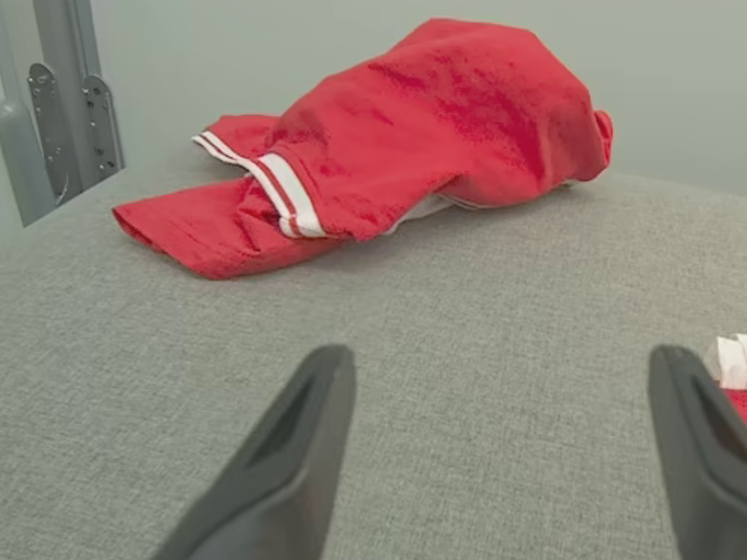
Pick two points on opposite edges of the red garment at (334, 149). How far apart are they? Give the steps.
True span ≈ 24.0 cm
Edges: (117, 208), (582, 83)
Span in the image = sqrt((582 - 117)^2 + (208 - 83)^2) = 482 px
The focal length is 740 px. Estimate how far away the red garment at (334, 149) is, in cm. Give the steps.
Depth = focal length * true span / span in the image = 740 * 24.0 / 482 = 36.8 cm
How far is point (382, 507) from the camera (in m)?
0.237
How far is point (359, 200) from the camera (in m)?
0.338
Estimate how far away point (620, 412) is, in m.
0.279
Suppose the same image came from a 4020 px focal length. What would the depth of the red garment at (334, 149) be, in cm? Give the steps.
Depth = focal length * true span / span in the image = 4020 * 24.0 / 482 = 200.2 cm
